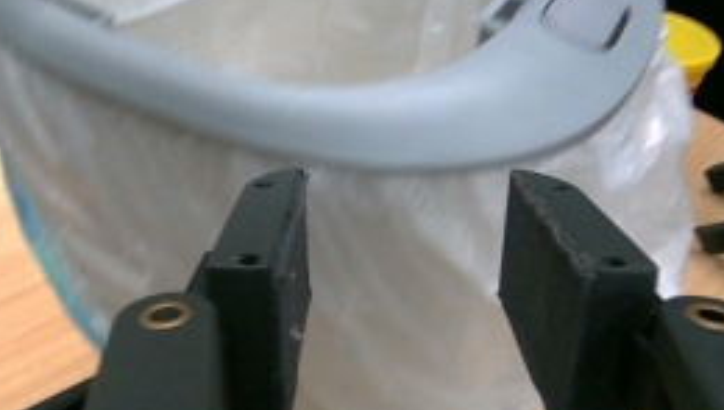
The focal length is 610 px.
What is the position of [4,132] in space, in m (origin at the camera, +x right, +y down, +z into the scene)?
(-0.108, -0.022, 0.183)

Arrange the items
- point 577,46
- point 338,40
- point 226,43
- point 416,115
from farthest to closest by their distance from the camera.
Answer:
point 338,40 → point 226,43 → point 577,46 → point 416,115

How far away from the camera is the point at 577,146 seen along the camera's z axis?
0.478ft

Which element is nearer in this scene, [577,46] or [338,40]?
[577,46]

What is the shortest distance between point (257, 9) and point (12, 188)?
5.48 inches

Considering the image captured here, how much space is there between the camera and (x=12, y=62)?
163mm

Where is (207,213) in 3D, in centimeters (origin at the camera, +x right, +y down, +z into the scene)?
(-3.9, 0.2, 15.5)

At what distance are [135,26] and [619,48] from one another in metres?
0.161

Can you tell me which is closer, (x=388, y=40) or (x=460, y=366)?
(x=460, y=366)

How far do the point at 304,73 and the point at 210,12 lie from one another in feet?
0.285

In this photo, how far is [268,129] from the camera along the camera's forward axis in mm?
134

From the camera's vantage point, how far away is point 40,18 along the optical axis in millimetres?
157

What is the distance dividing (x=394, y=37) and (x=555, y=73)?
0.546ft

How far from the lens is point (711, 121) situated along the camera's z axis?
580 millimetres

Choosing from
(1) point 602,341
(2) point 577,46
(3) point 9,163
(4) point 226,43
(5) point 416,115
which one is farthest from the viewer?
(4) point 226,43

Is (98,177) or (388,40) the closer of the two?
(98,177)

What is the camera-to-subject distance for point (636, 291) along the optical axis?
0.252ft

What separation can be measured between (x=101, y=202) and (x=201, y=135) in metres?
0.053

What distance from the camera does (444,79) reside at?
0.145 metres

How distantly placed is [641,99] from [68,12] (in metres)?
0.155

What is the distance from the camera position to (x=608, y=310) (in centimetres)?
7.7

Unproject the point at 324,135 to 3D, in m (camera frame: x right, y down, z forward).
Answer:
(-0.008, -0.015, 0.133)

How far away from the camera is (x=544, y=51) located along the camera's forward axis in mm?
157
